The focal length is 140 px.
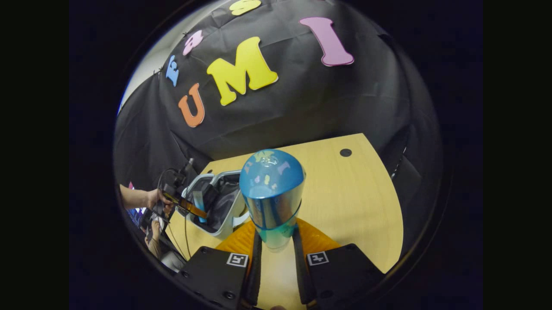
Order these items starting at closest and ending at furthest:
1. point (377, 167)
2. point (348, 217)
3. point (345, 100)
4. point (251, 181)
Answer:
1. point (251, 181)
2. point (348, 217)
3. point (377, 167)
4. point (345, 100)

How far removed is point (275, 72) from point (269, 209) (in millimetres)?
577

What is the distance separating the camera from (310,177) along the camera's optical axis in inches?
18.31

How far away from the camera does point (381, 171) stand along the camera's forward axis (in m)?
0.353

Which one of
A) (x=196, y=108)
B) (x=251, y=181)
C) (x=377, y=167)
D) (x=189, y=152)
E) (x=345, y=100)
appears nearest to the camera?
(x=251, y=181)

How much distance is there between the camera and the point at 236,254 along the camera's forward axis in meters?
0.070

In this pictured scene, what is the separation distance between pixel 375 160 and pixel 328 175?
7.46 inches

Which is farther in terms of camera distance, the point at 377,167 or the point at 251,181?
the point at 377,167

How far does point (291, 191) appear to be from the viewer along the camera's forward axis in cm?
6.9

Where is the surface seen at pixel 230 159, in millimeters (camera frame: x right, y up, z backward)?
(-296, -13, -835)

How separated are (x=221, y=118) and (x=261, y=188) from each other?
28.84 inches

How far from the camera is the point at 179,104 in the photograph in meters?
0.652

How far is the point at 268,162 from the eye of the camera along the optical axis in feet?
0.251

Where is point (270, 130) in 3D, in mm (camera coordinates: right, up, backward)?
(-35, 152, -665)

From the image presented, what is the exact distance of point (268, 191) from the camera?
2.60 inches

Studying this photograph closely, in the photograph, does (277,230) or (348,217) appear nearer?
(277,230)

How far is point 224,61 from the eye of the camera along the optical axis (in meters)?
0.457

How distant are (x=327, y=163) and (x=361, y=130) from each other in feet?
0.899

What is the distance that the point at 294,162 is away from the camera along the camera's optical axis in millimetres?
80

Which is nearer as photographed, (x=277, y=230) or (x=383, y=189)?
(x=277, y=230)

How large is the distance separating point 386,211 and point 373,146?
0.460m

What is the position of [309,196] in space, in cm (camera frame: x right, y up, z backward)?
(10.0, -13.7, -39.5)

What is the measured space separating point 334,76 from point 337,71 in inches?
1.29
